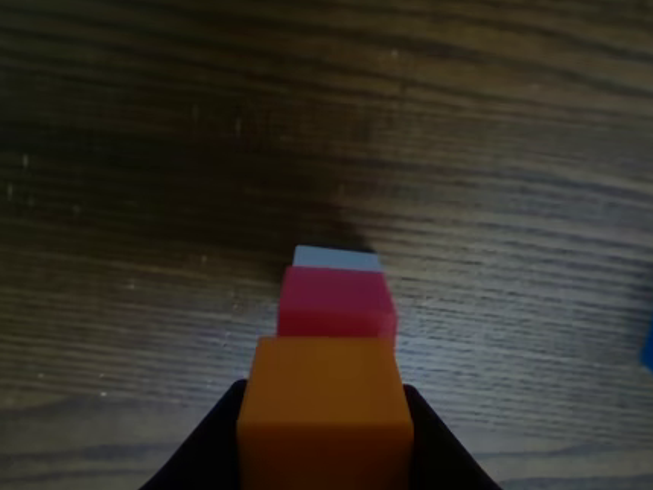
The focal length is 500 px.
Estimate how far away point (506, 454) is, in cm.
17.4
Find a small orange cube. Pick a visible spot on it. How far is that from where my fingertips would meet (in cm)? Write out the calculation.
Where the fingertips would meet: at (319, 415), depth ~ 9.6 cm
Small orange cube: at (323, 420), depth ~ 7.5 cm
Forward = object depth - fingertip depth = 7.5 - 9.6 = -2.1 cm
Right of the fingertips ~ 0.1 cm
Down from the fingertips ~ -0.7 cm
Total distance = sqrt(forward**2 + right**2 + down**2) = sqrt((-2.1)**2 + 0.1**2 + (-0.7)**2) = 2.2 cm
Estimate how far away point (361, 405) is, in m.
0.078
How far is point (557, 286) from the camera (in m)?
0.158
